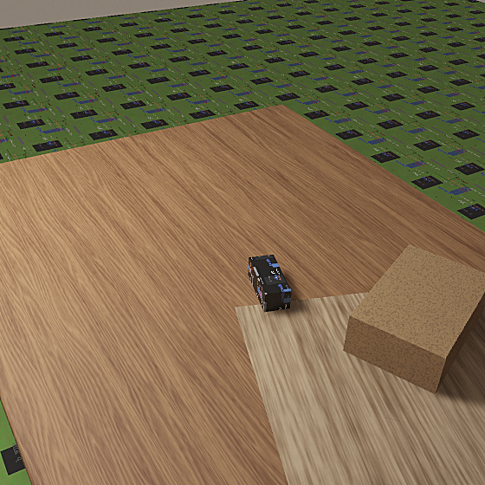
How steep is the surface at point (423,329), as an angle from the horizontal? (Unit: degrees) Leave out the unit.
0
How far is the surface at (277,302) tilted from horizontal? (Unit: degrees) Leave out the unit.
90
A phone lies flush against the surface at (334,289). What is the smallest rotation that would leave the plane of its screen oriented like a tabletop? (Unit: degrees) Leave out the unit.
0
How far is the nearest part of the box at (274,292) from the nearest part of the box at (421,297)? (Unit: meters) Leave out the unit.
0.11
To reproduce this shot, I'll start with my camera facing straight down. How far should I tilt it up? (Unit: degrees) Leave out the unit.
55
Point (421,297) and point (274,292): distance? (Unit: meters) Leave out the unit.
0.21
